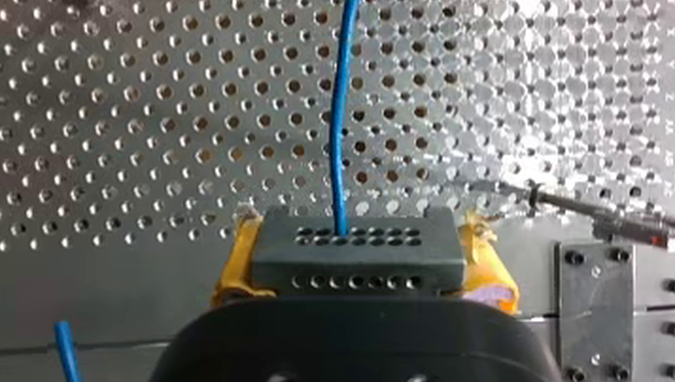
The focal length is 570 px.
depth margin the perforated table @ x=144, y=116 over the orange clip @ x=638, y=224 = 155 mm
the spot at x=467, y=106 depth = 384 mm
depth reading for the bolted metal plate @ x=596, y=309 = 392 mm
